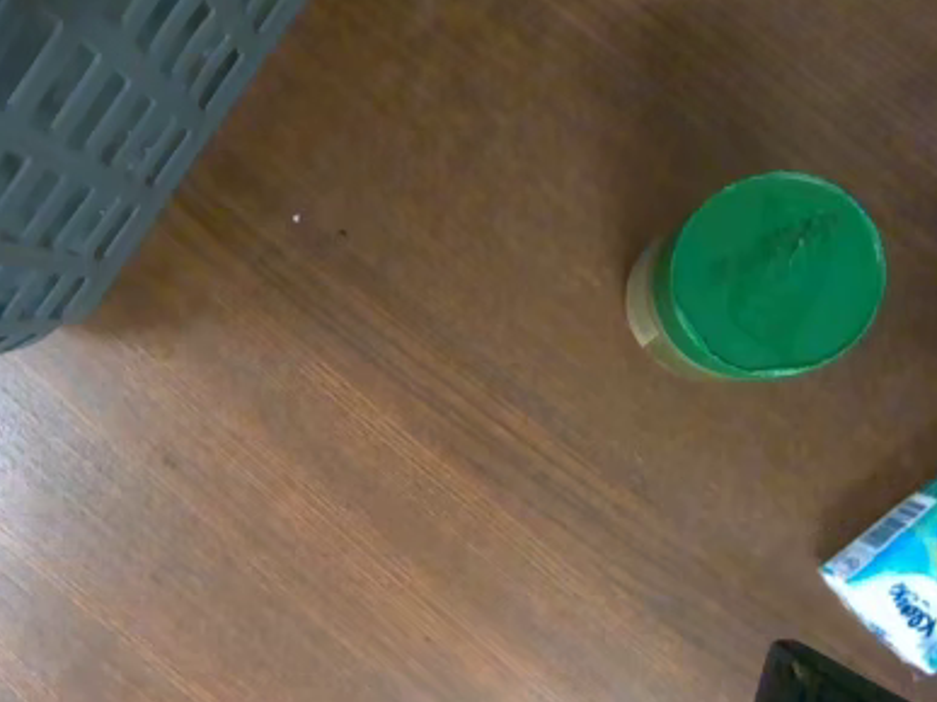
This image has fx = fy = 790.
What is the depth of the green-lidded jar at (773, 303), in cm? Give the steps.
True size ≈ 6.5 cm
Endpoints: (697, 208), (823, 365)
Size in the image = √((823 - 697)² + (365 - 208)²) = 201 px
Depth = focal length · true size / size in the image = 790 · 6.5 / 201 = 25.5 cm
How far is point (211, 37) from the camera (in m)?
0.278
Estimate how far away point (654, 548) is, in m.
0.343
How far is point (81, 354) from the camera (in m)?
0.380
